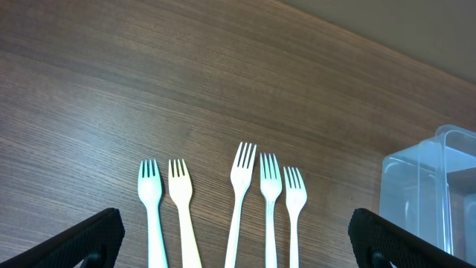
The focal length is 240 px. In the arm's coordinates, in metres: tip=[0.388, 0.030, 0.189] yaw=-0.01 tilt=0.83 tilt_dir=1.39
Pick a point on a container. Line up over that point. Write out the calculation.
Container: at (428, 171)
Where the gripper would land: (204, 222)
Gap right in the picture ≈ 0.245 m
Gap up in the picture ≈ 0.056 m
Picture right, in the arm's axes = (cos(yaw), sin(yaw)) = (cos(-0.01), sin(-0.01)) = (1.000, -0.010)
Picture up, in the arm's axes = (-sin(yaw), cos(yaw)) = (0.010, 1.000)
Move = gap right × picture right + gap up × picture up = 0.245 × (1.000, -0.010) + 0.056 × (0.010, 1.000) = (0.246, 0.054) m
New position = tip + move = (0.388, 0.030) + (0.246, 0.054) = (0.634, 0.084) m
Distance to move = √(0.246² + 0.054²) = 0.252 m
Already lined up (within 0.02 m)? 0.252 ≥ 0.02, so no
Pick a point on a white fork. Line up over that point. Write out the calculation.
White fork: at (242, 170)
Where the gripper would land: (204, 222)
Gap right in the picture ≈ 0.043 m
Gap up in the picture ≈ 0.063 m
Picture right, in the arm's axes = (cos(yaw), sin(yaw)) = (cos(-0.01), sin(-0.01)) = (1.000, -0.010)
Picture up, in the arm's axes = (-sin(yaw), cos(yaw)) = (0.010, 1.000)
Move = gap right × picture right + gap up × picture up = 0.043 × (1.000, -0.010) + 0.063 × (0.010, 1.000) = (0.044, 0.063) m
New position = tip + move = (0.388, 0.030) + (0.044, 0.063) = (0.432, 0.093) m
Distance to move = √(0.044² + 0.063²) = 0.077 m
Already lined up (within 0.02 m)? 0.077 ≥ 0.02, so no
